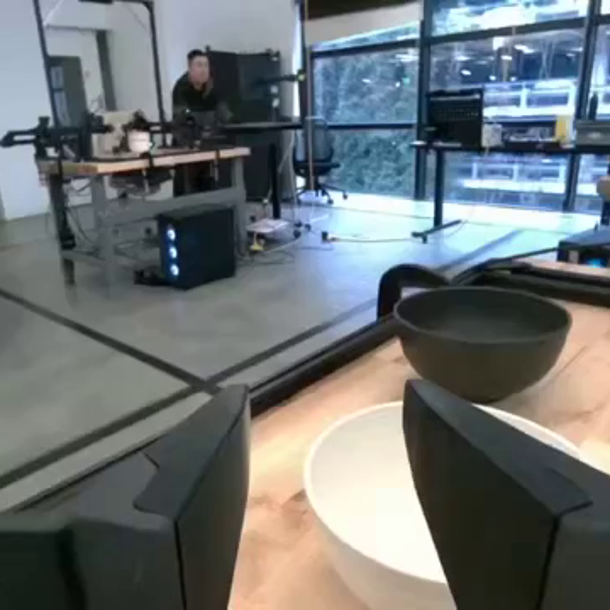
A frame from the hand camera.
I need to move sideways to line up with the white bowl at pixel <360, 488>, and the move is 1.7 inches right.
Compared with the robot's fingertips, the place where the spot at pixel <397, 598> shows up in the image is lower.
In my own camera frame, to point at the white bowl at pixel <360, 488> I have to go down.
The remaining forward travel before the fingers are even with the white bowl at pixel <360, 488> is 7.0 inches.
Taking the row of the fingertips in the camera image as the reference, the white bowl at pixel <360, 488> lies below it.
